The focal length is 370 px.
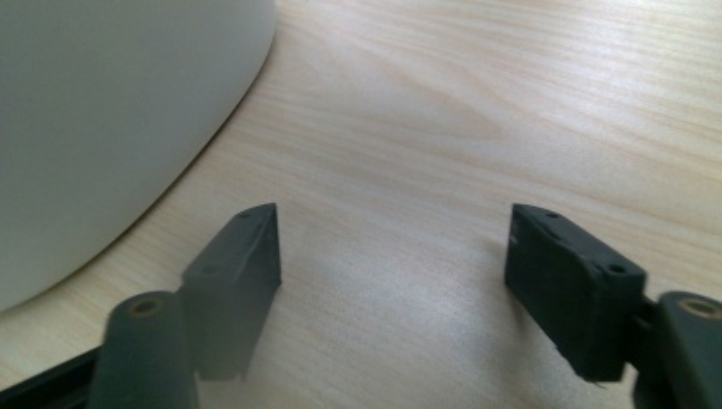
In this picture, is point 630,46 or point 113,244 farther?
point 630,46

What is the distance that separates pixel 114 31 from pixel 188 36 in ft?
0.086

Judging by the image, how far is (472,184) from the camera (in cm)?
13.5

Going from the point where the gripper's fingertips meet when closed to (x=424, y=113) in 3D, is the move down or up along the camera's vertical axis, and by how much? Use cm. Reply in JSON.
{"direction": "up", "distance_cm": 4.3}

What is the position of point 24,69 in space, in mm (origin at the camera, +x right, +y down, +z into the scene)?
(-85, -34, 93)

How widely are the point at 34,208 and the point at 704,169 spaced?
0.732 ft

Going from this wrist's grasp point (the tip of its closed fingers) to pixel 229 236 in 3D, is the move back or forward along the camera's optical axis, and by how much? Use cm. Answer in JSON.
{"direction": "back", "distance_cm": 3.1}

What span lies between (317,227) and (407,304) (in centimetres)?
4.0

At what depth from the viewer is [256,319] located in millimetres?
80

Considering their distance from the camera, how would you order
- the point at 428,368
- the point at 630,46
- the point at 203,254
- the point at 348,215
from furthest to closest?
1. the point at 630,46
2. the point at 348,215
3. the point at 428,368
4. the point at 203,254

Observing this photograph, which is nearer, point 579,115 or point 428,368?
point 428,368

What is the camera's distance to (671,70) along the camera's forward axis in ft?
0.513

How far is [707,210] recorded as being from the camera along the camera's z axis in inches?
4.94

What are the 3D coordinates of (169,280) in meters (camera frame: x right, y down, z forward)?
(-0.064, 0.026, 0.124)

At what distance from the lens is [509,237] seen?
95 millimetres

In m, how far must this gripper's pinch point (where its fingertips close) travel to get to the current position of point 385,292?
0.022

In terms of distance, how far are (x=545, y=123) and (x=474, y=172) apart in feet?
0.126

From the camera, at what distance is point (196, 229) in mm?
132

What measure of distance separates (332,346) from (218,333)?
0.052m

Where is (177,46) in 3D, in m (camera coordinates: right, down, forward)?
(-0.063, -0.055, 0.128)

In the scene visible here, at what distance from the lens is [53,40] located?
3.78 inches

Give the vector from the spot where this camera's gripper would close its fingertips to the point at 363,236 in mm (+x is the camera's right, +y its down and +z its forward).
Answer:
(-8, 4, 15)

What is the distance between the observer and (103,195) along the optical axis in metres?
0.126

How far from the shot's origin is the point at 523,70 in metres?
0.160

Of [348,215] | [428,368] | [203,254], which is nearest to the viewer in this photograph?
[203,254]

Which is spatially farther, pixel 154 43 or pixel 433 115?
pixel 433 115

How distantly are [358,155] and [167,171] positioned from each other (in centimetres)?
7.5
